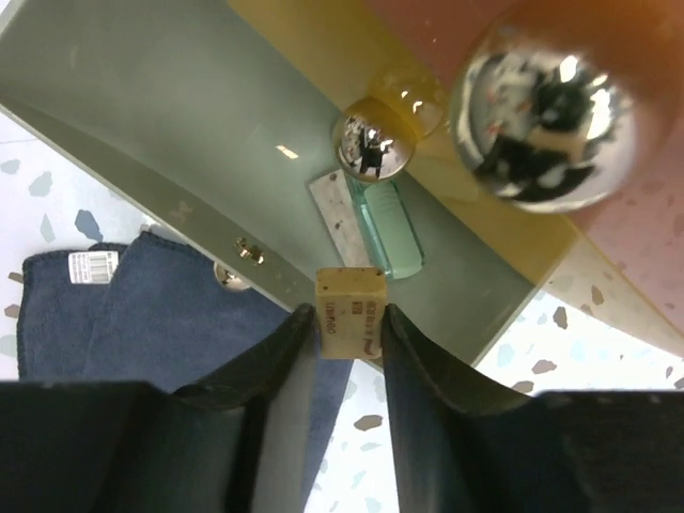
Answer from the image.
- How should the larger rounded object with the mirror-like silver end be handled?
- Grip it gently and avoid knocking it, since its shiny surface could scratch or break.
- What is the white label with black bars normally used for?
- It is a barcode label, normally scanned to identify an item.
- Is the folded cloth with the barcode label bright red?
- No, the folded cloth with the barcode label is dark blue.
